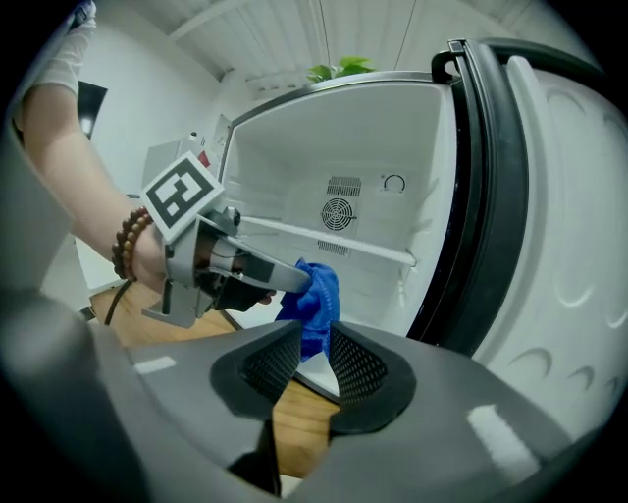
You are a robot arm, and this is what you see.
> Distance of the point at 355,119 from the lens? Give it in cm. Just the number.
17.7
> what is distance between the point at 351,294 and the point at 441,211
Give it in cm. Just the number.
30.5
> If I'm looking through this camera, how far away is the point at 214,279? Give it in cm. Just the number.
13.5
> depth of the point at 441,211
Give it in cm. Just the number.
10.4
> Pick the nearer of the point at 414,299 and the point at 351,294.
point at 414,299
> What distance is the point at 426,199 from the camera at? Give it in cm. Just the number.
14.9
> Less than 58 cm between the lens and the point at 396,236? Answer yes or no.
Yes
